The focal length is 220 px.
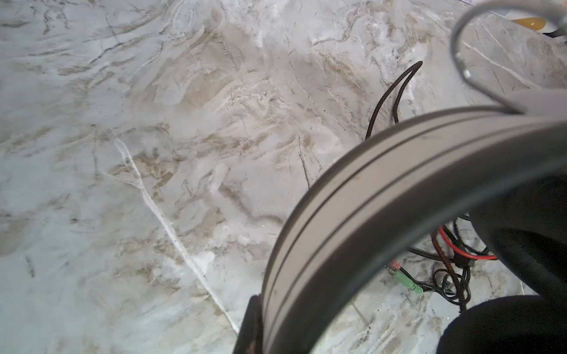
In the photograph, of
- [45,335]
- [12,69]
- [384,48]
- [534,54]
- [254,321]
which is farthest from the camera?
[534,54]

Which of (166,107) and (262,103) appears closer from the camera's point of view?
(166,107)

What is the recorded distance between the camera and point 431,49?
331mm

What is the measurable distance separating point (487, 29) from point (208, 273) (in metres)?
0.520

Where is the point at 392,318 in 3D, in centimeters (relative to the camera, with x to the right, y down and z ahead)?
(10.8, 13.2, 22.3)

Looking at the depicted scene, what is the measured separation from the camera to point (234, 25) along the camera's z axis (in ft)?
0.869

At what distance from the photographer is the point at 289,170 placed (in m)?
0.236

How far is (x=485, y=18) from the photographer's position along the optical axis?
0.378 meters

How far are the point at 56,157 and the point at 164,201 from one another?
99 millimetres

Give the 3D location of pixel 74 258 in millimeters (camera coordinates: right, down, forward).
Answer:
(-172, 62, 173)

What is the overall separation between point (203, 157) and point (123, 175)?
0.072 meters

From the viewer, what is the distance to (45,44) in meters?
0.210

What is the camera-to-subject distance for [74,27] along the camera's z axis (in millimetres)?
220

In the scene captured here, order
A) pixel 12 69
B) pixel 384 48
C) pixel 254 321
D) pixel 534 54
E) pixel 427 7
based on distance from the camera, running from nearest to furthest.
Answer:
pixel 254 321 < pixel 12 69 < pixel 384 48 < pixel 427 7 < pixel 534 54

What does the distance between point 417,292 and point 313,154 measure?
0.560 ft

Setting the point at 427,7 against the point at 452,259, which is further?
the point at 427,7

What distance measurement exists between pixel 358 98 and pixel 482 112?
0.232 meters

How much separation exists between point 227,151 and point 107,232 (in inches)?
4.84

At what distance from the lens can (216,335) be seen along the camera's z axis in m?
0.184

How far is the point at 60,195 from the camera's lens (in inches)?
7.16

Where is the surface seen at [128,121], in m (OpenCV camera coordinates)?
(-0.150, -0.050, 0.210)

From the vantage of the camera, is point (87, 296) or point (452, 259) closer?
point (87, 296)

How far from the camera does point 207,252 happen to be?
0.649ft
